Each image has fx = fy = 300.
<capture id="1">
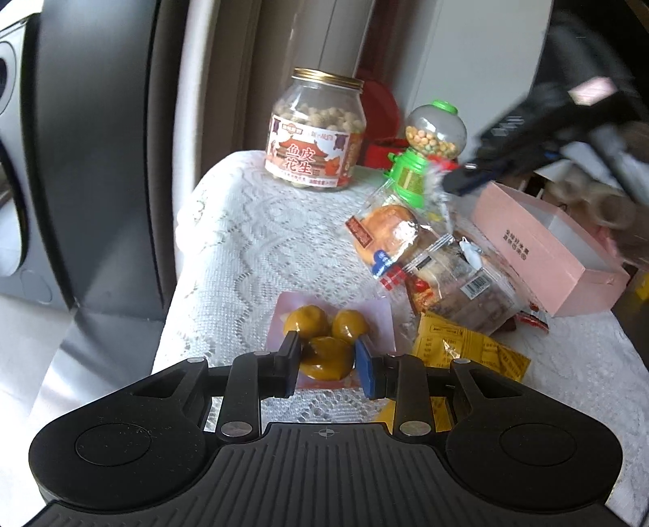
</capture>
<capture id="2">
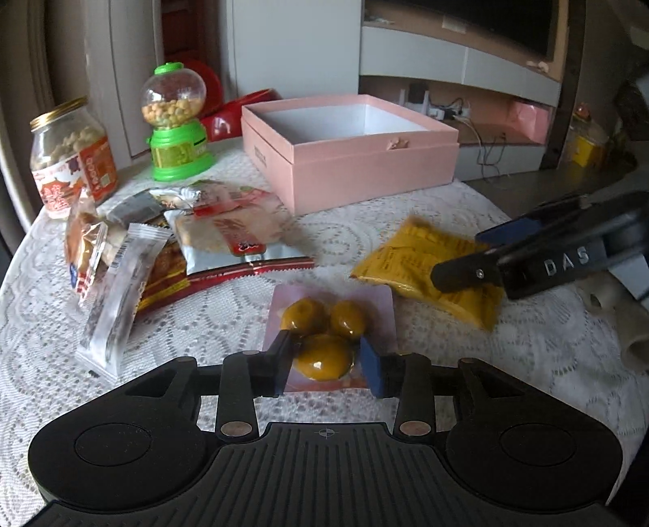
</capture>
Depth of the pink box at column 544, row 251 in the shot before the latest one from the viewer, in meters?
0.271 metres
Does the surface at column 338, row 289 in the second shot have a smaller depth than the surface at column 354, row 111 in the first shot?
yep
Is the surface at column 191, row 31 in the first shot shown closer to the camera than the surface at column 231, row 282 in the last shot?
nope
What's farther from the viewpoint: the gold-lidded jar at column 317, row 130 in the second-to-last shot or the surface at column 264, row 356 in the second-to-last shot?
the gold-lidded jar at column 317, row 130 in the second-to-last shot
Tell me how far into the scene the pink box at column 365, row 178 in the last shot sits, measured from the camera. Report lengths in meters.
0.270 metres
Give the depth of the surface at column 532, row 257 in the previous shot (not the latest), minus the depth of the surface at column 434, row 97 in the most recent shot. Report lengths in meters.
-1.146 metres
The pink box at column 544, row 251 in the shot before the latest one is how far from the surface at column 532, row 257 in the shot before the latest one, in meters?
0.018 metres
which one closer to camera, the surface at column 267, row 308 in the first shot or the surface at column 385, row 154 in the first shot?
the surface at column 267, row 308 in the first shot
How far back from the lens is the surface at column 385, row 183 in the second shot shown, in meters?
0.283 metres
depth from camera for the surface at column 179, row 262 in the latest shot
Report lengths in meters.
0.195 metres
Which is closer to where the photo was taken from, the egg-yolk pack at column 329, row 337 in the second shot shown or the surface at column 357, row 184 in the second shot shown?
the egg-yolk pack at column 329, row 337 in the second shot shown
